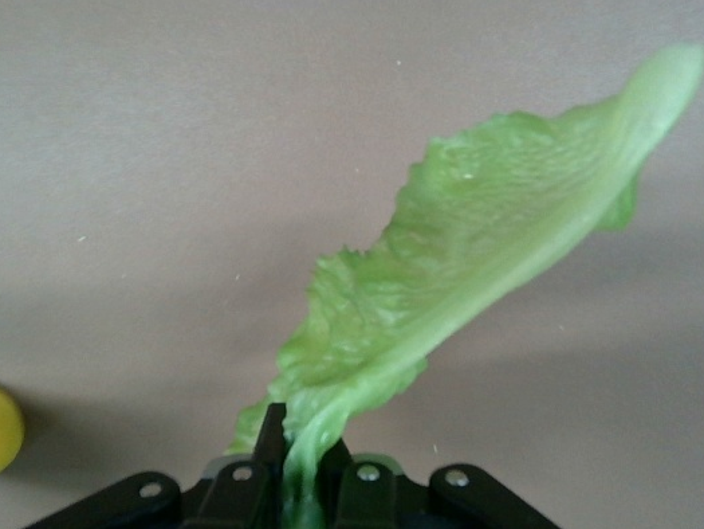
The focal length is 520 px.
Find the distance between the spot at pixel 386,165 and the camera. [meters] Number only.
=> 0.233
Calculate the distance from the spot at pixel 69,525 to the spot at pixel 126,112. [meters] Number only.
=> 0.182
If I'm looking through this camera, how far away is the spot at pixel 303,74, in meters? Number only.
=> 0.227
How far away does the spot at pixel 283,324 sit from the point where this was shot, in meters? Number only.
=> 0.243
Quick one: depth of the spot at pixel 69,525, in meters? Number only.
=> 0.100
